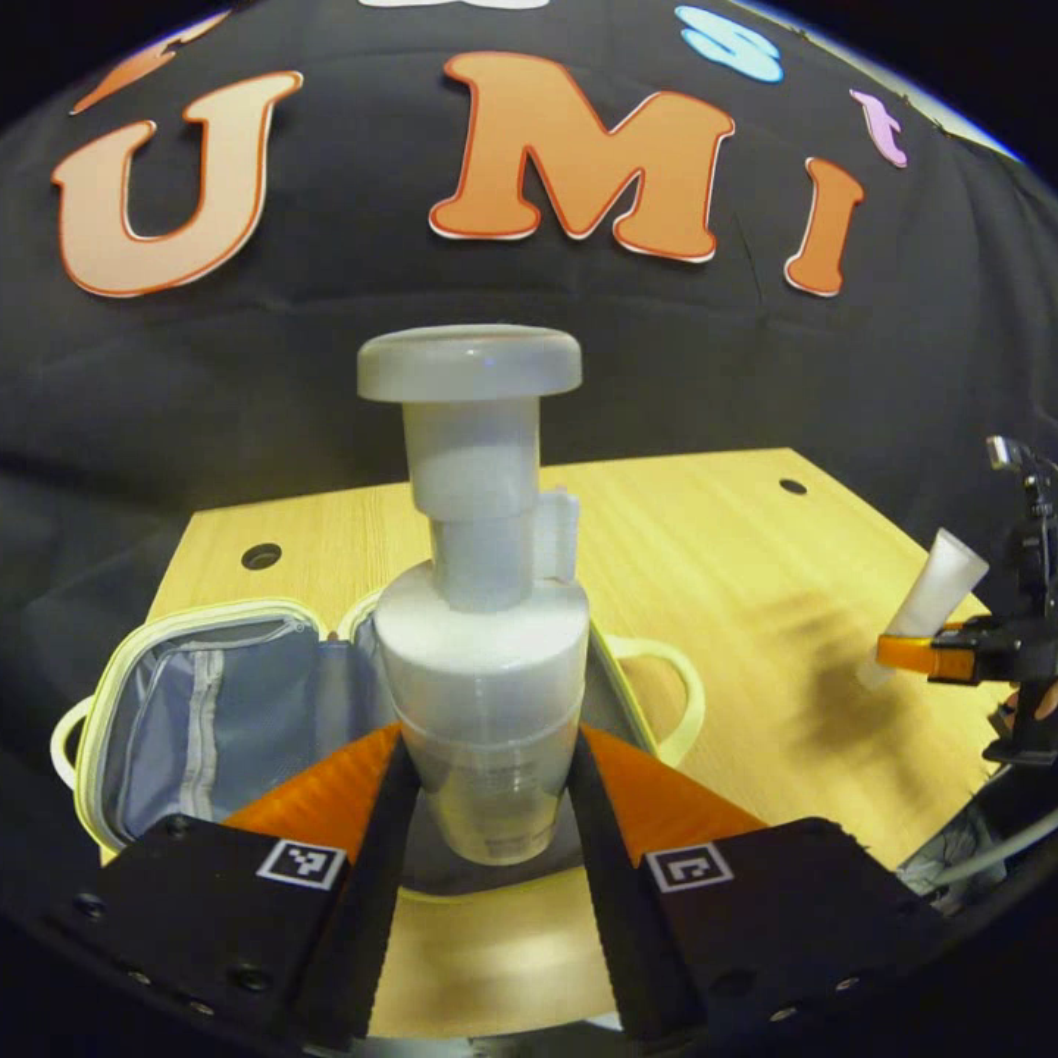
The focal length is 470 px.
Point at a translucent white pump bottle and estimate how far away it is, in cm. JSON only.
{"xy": [479, 619], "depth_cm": 9.0}
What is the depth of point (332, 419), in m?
0.583
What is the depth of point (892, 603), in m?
0.471
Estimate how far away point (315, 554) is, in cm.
60.4
